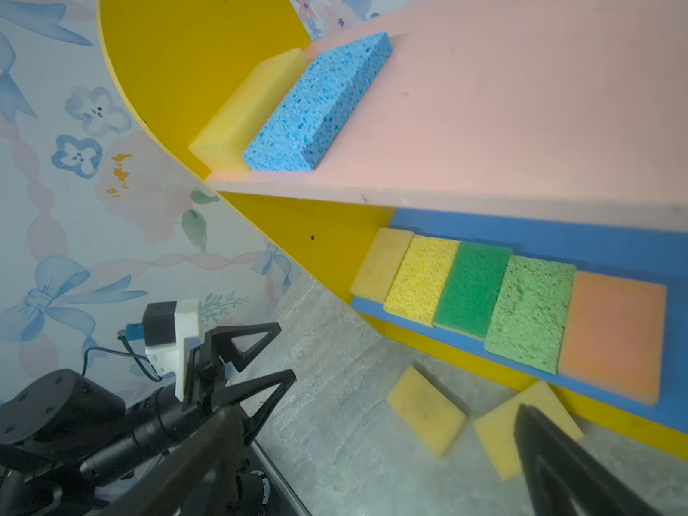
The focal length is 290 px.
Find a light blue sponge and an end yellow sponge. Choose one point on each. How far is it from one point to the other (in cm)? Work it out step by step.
Light blue sponge: at (289, 145), depth ≈ 19.4 cm
End yellow sponge: at (415, 293), depth ≈ 40.1 cm
Gap across the image ≈ 16.0 cm
Depth gap = 40.1 - 19.4 = 20.7 cm
Straight-line distance = sqrt(gap across the image^2 + depth gap^2) = sqrt(16.0^2 + 20.7^2) = 26.2 cm
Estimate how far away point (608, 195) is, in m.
0.094
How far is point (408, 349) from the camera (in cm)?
53.6
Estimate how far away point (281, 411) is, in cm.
59.0
